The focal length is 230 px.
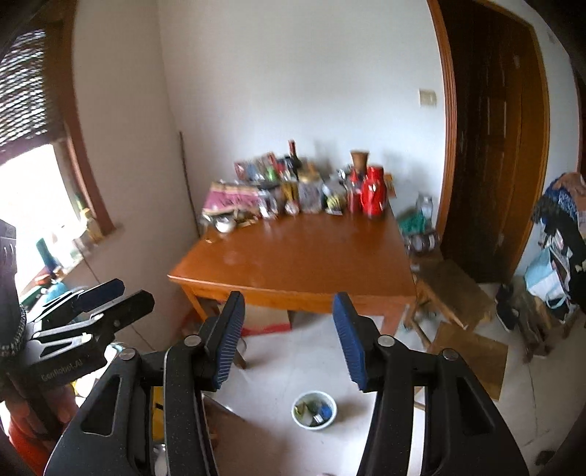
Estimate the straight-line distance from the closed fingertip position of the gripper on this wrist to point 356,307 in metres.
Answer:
0.458

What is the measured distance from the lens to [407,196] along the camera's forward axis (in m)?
1.049

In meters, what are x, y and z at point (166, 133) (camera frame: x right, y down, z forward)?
(-0.703, -0.628, 1.054)

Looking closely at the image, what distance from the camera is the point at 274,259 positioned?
68.0 cm

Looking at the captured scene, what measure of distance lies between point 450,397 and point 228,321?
94mm

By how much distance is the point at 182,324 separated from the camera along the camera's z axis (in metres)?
1.255

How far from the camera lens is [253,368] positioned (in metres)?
1.060

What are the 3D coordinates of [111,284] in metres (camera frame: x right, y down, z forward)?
(-0.165, 0.040, 0.161)

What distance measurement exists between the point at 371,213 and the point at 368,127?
17.97 inches

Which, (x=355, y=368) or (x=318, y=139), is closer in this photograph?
(x=355, y=368)

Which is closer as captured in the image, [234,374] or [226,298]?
[226,298]

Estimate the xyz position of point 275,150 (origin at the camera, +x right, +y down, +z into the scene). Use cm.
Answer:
(-5.9, -47.5, 109.5)

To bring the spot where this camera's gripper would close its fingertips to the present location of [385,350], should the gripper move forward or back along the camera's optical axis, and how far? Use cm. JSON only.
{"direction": "back", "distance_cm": 5.6}

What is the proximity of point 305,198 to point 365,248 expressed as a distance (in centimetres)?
34.8

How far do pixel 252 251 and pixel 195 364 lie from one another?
668 millimetres

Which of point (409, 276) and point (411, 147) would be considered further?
point (411, 147)

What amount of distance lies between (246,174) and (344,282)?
33.28 inches

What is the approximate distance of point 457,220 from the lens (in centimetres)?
174.9

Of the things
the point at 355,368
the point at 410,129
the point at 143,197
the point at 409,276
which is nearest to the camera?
the point at 355,368

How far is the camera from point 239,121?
104.0cm

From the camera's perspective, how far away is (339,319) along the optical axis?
10.8cm

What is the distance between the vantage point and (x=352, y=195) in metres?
0.848

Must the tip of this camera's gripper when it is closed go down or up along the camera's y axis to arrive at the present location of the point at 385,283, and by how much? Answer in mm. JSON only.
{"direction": "down", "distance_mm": 69}

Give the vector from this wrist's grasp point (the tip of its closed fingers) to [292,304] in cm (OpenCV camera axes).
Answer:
(1.2, 13.2, 46.5)

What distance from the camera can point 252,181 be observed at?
114.3 centimetres

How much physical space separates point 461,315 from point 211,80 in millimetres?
1607

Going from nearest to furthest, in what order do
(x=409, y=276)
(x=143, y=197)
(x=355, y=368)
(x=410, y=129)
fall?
(x=355, y=368) → (x=409, y=276) → (x=410, y=129) → (x=143, y=197)
